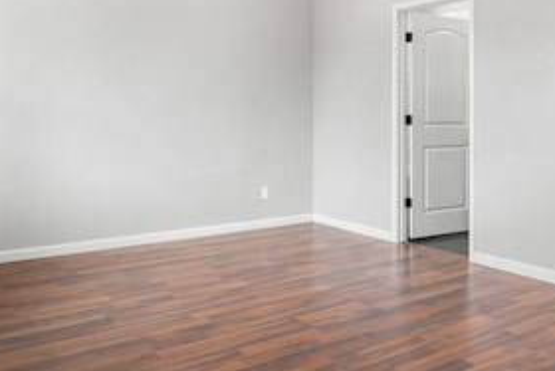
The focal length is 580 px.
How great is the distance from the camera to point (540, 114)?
3.84 meters

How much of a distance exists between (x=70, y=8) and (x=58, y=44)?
1.04 feet

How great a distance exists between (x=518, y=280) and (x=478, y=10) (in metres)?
2.04

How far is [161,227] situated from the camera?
5.58 meters

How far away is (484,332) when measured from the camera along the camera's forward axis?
9.97 feet

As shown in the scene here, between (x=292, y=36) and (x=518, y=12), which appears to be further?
(x=292, y=36)

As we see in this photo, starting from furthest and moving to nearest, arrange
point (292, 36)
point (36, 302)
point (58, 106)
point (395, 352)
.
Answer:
point (292, 36) > point (58, 106) > point (36, 302) > point (395, 352)

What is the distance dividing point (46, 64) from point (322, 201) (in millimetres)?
2918

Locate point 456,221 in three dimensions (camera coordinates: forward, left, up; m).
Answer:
(5.65, -1.80, -0.35)

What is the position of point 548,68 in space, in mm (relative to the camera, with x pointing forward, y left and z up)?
(3760, -1888, 812)

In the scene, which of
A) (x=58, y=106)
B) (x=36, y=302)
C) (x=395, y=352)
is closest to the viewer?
(x=395, y=352)

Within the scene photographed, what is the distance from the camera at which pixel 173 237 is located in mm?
5622

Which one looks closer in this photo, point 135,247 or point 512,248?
point 512,248

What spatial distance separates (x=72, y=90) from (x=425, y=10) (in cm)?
315

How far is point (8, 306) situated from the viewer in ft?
12.6

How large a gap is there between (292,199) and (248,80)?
134 cm

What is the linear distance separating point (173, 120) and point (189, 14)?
1.00 meters

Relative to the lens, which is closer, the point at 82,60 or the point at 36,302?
the point at 36,302

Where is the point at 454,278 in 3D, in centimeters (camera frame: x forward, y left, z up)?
(407, -127, -66)

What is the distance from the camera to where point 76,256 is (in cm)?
510

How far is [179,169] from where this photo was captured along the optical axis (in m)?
5.60

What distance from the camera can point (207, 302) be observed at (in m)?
3.77

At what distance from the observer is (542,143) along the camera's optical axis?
3.84 m
